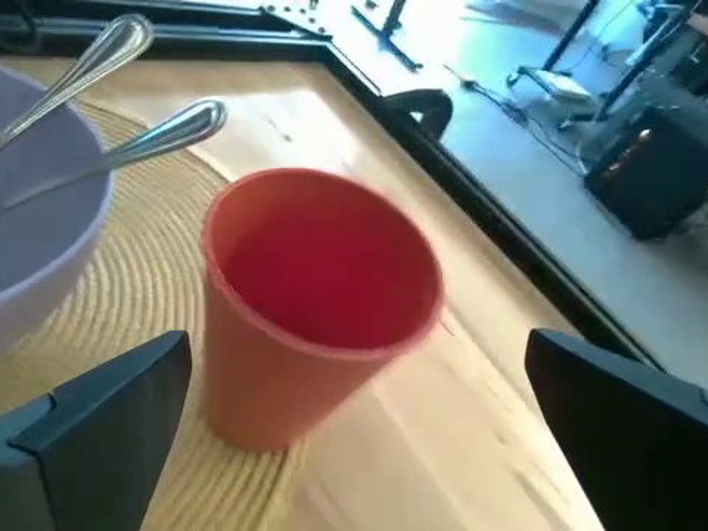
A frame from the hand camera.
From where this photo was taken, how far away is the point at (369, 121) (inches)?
~18.2 inches
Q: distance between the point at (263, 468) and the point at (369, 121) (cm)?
~34.6 centimetres
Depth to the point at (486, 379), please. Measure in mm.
~294 millimetres
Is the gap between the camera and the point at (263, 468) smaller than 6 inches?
no
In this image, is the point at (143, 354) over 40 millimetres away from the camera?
yes
